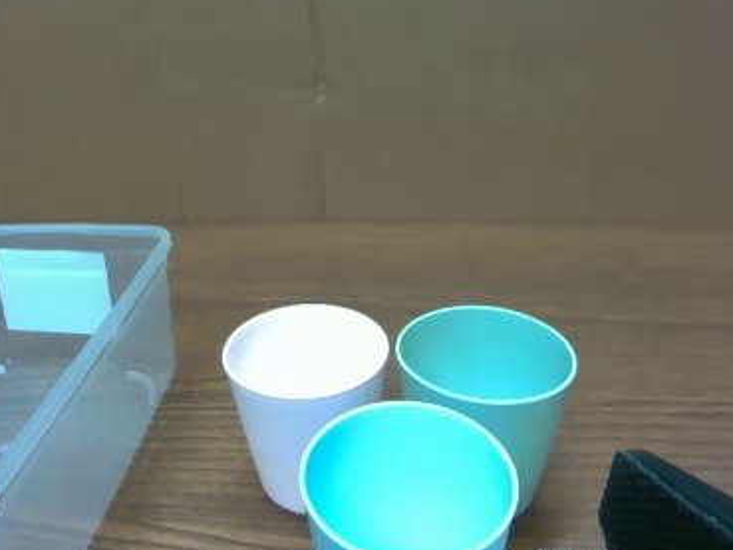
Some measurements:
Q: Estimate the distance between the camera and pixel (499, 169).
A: Approx. 602 mm.
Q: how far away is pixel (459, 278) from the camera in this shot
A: Approx. 537 mm.
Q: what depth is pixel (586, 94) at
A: Approx. 564 mm.
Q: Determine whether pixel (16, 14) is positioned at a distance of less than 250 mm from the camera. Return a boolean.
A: False
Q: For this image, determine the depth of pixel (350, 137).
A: Approx. 598 mm.
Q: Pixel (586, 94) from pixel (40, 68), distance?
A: Approx. 503 mm.
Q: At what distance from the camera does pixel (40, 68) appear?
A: Approx. 585 mm.
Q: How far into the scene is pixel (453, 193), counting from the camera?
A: Approx. 616 mm.
